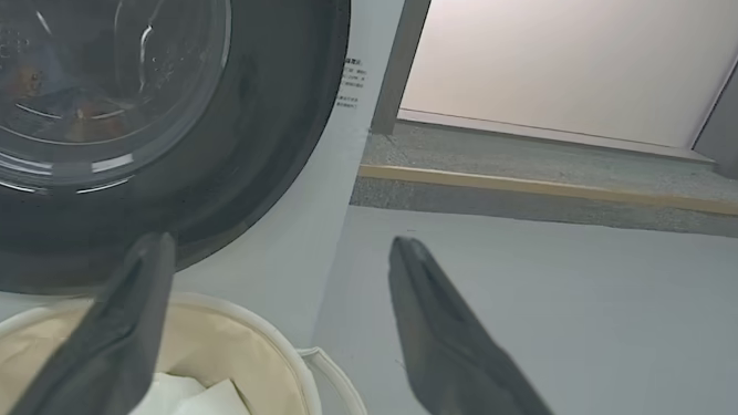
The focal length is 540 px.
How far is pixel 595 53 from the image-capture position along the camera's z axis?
1829mm

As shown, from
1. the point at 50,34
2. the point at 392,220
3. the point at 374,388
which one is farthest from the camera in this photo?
the point at 392,220

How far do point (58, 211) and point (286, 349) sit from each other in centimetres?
25.6

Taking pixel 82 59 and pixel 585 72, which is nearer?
pixel 82 59

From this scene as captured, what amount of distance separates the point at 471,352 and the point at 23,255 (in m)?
0.51

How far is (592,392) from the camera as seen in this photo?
0.98 meters

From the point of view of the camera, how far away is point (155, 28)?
0.46 m

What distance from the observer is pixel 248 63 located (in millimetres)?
462

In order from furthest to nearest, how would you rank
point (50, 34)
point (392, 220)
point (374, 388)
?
point (392, 220), point (374, 388), point (50, 34)

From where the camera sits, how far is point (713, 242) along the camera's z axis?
5.665 feet

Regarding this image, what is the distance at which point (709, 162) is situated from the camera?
210.1cm

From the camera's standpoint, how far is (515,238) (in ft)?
4.77

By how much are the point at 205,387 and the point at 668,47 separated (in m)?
1.86

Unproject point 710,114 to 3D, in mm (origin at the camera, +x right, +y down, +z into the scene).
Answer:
(1219, -334, 2075)

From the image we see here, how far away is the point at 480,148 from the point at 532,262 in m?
0.43

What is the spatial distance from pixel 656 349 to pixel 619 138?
1.07 meters

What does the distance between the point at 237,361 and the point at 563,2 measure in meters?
1.55

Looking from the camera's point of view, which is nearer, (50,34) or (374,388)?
(50,34)

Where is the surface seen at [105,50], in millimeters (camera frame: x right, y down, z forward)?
(-241, -145, 470)

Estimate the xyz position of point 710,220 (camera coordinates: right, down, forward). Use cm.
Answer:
(105.5, 4.1, 181.0)

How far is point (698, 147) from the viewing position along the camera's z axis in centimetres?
212.8

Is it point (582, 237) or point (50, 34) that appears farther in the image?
point (582, 237)

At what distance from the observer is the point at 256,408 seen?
22.71 inches
